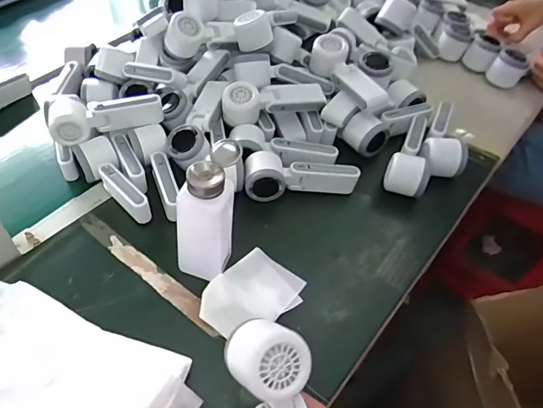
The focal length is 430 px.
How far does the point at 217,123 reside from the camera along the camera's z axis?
0.689 m

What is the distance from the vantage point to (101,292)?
515mm

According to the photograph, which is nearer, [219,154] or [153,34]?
[219,154]

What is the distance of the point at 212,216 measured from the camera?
0.467m

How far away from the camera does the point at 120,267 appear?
54.2cm

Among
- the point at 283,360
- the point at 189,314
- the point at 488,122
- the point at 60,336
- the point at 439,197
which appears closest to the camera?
the point at 283,360

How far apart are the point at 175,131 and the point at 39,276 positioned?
28.3 centimetres

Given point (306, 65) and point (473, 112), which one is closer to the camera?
point (306, 65)

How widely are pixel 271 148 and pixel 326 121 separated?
4.36 inches

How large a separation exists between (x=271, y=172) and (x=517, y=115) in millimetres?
507

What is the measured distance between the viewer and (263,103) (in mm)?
681

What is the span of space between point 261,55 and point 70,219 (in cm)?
39.6

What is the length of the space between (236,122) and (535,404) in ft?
3.257

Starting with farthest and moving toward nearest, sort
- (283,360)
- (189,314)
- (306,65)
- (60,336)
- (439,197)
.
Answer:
(306,65) > (439,197) > (189,314) > (60,336) > (283,360)

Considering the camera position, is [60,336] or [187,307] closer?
[60,336]

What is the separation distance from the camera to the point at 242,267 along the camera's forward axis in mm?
553

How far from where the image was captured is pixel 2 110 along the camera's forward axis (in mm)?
752

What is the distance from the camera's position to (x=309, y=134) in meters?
0.730

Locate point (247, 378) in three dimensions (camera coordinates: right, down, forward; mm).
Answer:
(-20, 136, 328)

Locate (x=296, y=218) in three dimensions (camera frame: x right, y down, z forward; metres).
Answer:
(0.033, 0.023, 0.632)

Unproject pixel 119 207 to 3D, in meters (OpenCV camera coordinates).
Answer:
(-0.222, 0.005, 0.603)

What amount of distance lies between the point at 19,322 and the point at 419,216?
56.7cm

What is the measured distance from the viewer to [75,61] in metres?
0.772
